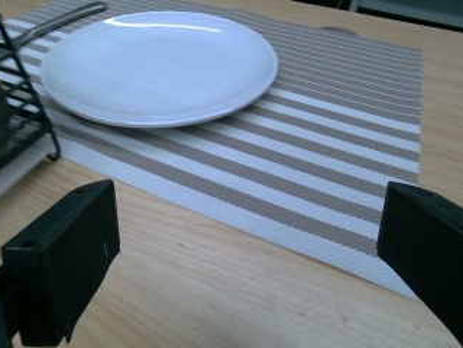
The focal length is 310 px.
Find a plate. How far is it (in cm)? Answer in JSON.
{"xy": [161, 61], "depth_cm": 29.6}
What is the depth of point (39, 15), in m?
0.377
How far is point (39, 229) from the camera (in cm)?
6.3
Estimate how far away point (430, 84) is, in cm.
29.3
